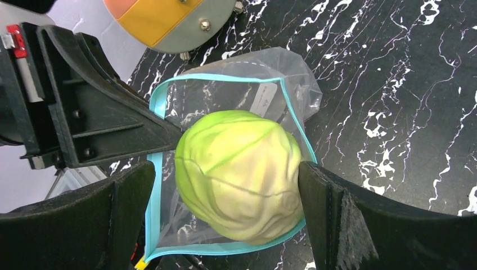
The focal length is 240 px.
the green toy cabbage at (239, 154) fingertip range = 2 cm.
